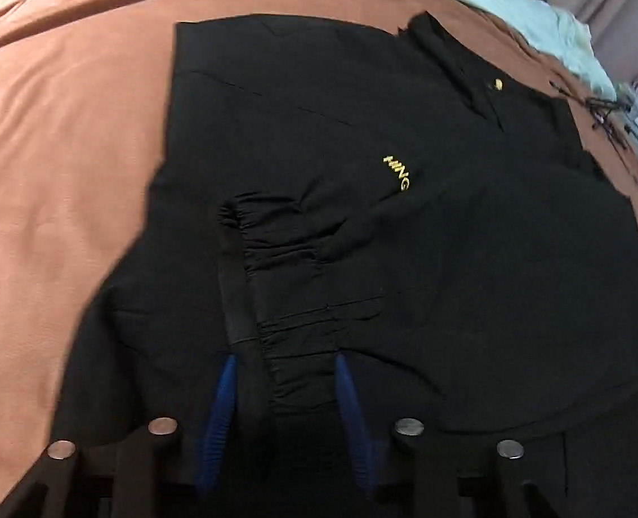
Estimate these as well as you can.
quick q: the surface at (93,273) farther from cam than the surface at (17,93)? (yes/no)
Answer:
no
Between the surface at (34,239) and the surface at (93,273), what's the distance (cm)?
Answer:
3.9 cm
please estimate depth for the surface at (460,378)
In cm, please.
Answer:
14.6 cm
